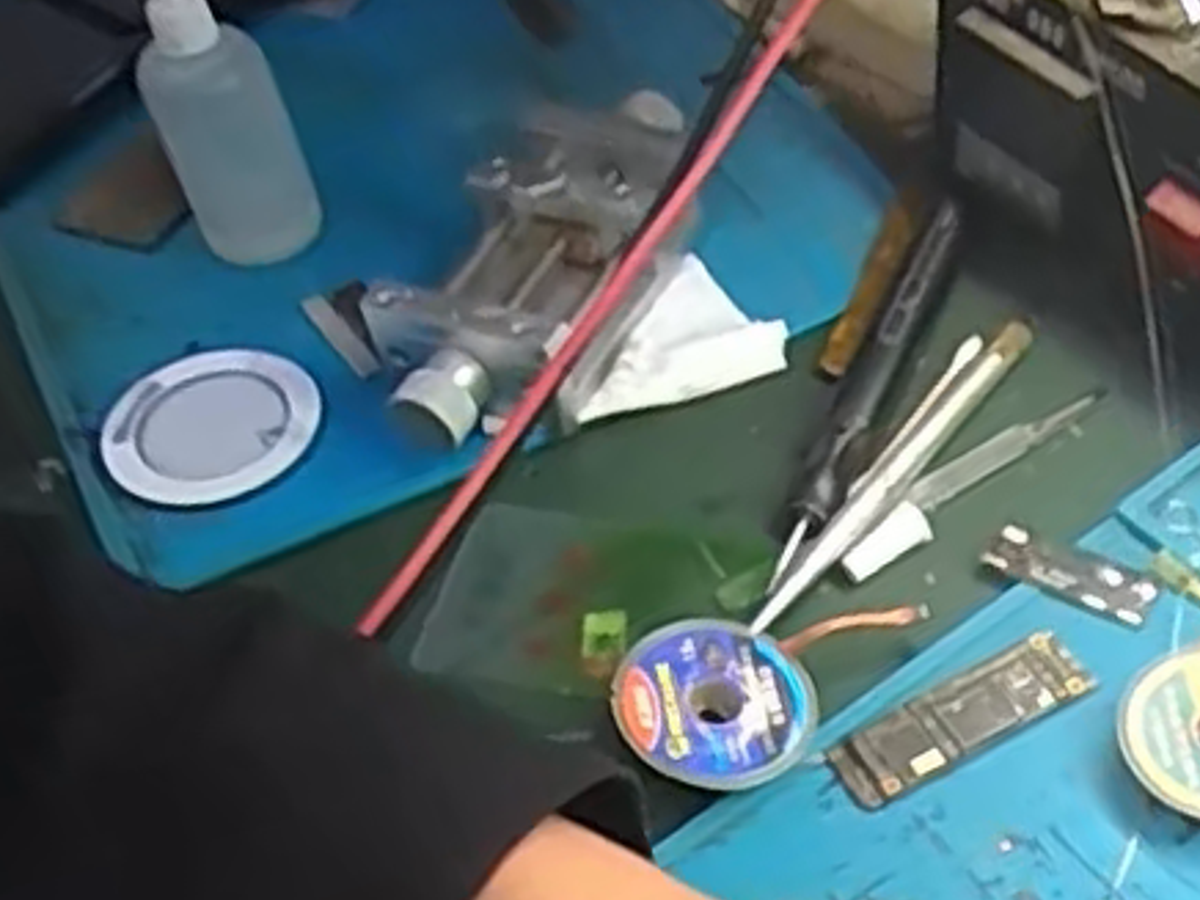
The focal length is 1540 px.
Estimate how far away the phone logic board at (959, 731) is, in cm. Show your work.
Opposite edges: (840, 785), (1074, 655)
Actual size ≈ 6.2 cm
Size in pixels = √((1074 - 840)² + (785 - 655)²) = 268 px
Depth = focal length · actual size / size in pixels = 1540 · 6.2 / 268 = 35.6 cm
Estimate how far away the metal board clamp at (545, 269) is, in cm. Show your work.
Opposite edges: (670, 101), (395, 412)
Actual size ≈ 11.9 cm
Size in pixels = √((670 - 395)² + (412 - 101)²) = 415 px
Depth = focal length · actual size / size in pixels = 1540 · 11.9 / 415 = 44.2 cm
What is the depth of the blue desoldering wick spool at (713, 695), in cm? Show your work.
Opposite edges: (609, 705), (817, 705)
Actual size ≈ 4.8 cm
Size in pixels = 817 - 609 = 208 px
Depth = focal length · actual size / size in pixels = 1540 · 4.8 / 208 = 35.5 cm
